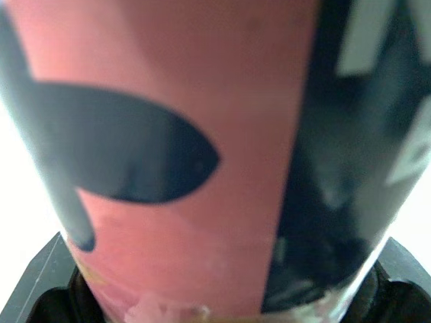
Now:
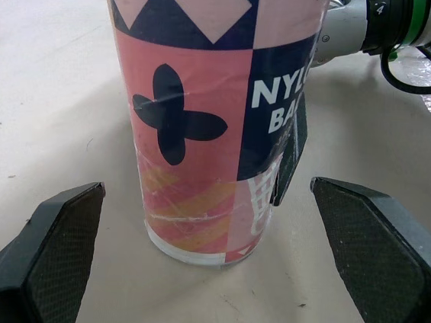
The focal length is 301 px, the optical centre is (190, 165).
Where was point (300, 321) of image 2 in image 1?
out of view
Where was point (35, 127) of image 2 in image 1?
out of view
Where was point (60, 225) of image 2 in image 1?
on the gripper
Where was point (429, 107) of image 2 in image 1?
out of view
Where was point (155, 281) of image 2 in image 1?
out of view
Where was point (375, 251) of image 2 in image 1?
on the gripper
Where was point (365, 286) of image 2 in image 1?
on the gripper
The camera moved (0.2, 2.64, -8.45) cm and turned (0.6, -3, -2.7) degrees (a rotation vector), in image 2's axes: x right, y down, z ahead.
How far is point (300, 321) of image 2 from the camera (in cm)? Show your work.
Same point in image 1: out of view, so can't triangulate
Depth ≈ 10.9 cm
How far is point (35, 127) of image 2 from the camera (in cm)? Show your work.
Same point in image 1: out of view, so can't triangulate
Depth ≈ 21.4 cm
